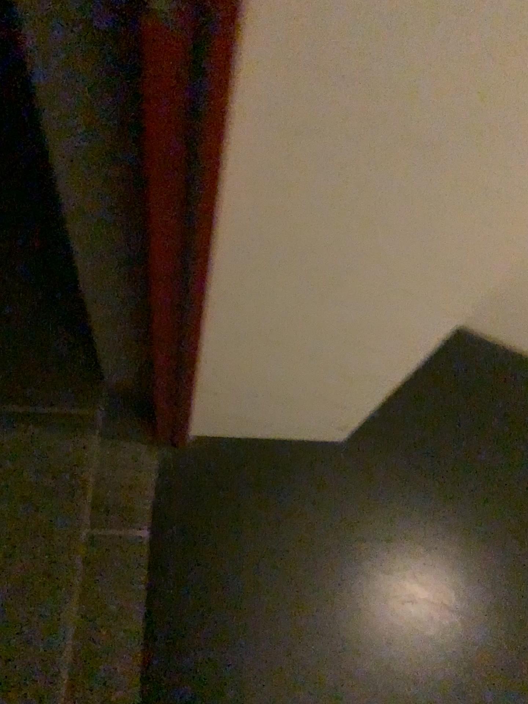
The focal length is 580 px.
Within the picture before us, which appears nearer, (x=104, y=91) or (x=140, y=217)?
(x=104, y=91)

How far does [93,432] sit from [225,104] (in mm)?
828

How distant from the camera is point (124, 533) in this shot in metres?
1.03

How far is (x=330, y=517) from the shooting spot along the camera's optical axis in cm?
110

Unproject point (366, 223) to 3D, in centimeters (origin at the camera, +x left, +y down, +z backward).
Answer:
(-9, -11, -53)

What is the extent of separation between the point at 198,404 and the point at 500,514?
2.14 feet

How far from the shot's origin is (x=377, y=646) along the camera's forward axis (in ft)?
3.34

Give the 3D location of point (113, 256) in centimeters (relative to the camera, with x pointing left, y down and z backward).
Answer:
(17, -10, -65)

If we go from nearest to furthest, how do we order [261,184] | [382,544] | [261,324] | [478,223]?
[261,184]
[478,223]
[261,324]
[382,544]

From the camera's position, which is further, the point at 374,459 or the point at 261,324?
the point at 374,459

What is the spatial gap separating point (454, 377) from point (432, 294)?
70cm

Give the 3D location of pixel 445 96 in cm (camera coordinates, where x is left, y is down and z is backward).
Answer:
(-13, -17, -40)

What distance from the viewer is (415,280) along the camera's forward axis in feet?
1.99

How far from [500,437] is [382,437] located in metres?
0.26

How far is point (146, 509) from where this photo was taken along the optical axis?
1.06 meters

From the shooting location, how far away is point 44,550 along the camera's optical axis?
1006 millimetres

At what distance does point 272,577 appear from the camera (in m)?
1.04

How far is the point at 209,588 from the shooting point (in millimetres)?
1016

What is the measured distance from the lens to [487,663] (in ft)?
3.39

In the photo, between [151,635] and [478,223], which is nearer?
[478,223]

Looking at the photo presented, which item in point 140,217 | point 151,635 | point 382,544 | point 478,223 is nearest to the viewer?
point 478,223

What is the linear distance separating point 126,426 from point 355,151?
806 mm

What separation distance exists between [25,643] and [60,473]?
0.28m
